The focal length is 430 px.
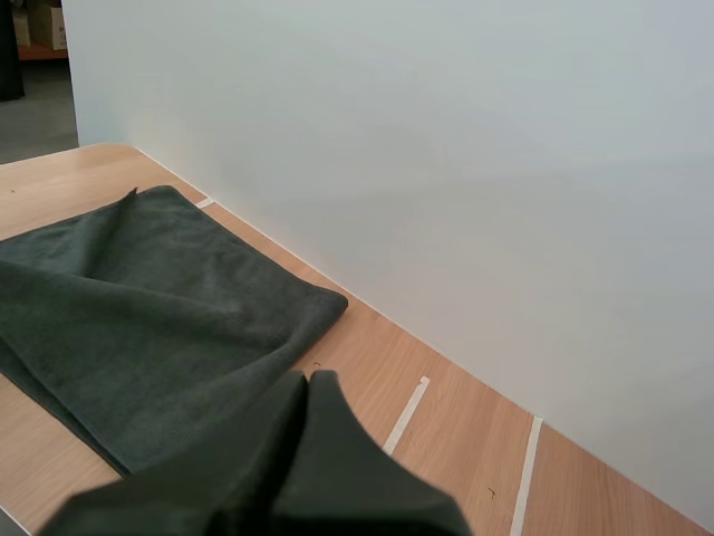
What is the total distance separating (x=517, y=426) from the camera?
1.927 feet

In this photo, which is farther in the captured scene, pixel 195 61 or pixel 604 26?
pixel 195 61

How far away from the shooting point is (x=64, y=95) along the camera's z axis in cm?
211.3

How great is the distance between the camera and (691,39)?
13.90 inches

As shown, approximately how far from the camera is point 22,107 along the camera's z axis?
193.0 centimetres

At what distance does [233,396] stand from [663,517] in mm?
565

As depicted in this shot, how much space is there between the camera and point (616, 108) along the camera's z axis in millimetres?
399

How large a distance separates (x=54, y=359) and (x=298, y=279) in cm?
31.4

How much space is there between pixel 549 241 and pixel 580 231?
0.034 metres

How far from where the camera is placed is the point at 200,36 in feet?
1.907

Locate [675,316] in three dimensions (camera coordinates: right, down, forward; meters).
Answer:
(0.337, 0.048, 0.460)

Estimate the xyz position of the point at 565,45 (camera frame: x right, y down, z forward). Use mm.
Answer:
(187, -209, 395)

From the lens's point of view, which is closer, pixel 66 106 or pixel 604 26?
pixel 604 26

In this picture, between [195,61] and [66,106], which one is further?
[66,106]

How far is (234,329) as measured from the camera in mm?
537

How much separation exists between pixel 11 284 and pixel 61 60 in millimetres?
2564

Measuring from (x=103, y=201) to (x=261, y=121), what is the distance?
265mm

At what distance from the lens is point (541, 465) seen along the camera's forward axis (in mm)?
551

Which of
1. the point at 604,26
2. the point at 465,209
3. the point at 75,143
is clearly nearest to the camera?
the point at 604,26

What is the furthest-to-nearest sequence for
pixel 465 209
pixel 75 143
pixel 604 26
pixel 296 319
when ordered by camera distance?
pixel 75 143
pixel 296 319
pixel 465 209
pixel 604 26

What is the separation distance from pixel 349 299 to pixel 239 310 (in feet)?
0.561

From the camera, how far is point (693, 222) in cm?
41.2

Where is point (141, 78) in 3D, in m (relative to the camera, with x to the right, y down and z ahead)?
(-0.347, -0.304, 0.673)
